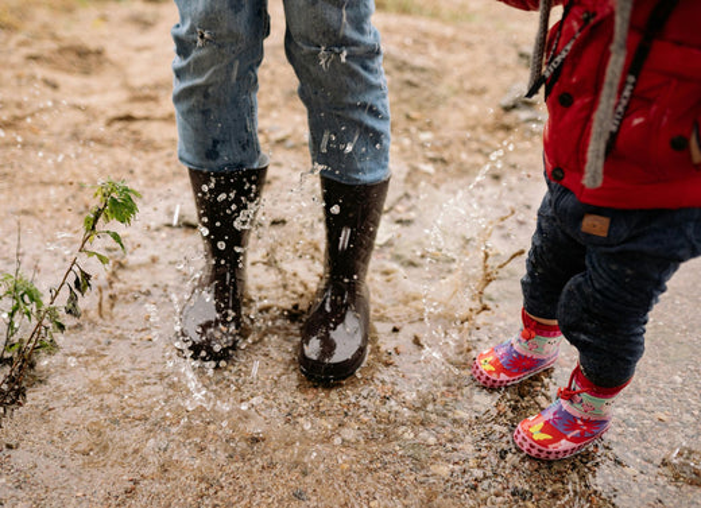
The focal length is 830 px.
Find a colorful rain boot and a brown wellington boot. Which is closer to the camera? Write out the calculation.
Colorful rain boot: at (568, 421), depth ≈ 118.0 cm
Brown wellington boot: at (344, 282), depth ≈ 135.7 cm
Depths: 118.0 < 135.7
Closer: colorful rain boot
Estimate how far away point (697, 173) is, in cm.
97.3
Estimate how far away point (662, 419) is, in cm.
125.4
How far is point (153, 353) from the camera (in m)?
1.344
